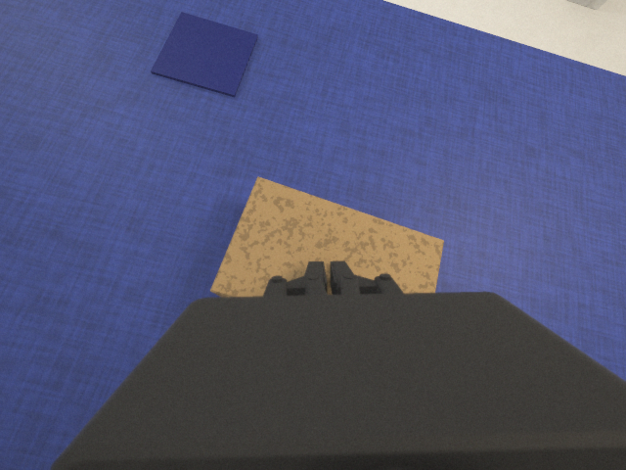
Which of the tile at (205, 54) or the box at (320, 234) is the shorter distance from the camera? Looks like the box.
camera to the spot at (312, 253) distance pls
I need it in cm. Close to 16.3 centimetres.
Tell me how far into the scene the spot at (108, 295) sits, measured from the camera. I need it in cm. The depth is 17.6 centimetres.
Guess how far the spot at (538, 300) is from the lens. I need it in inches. Around 8.3 inches.
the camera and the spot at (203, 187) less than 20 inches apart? yep
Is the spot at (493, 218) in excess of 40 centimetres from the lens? nope
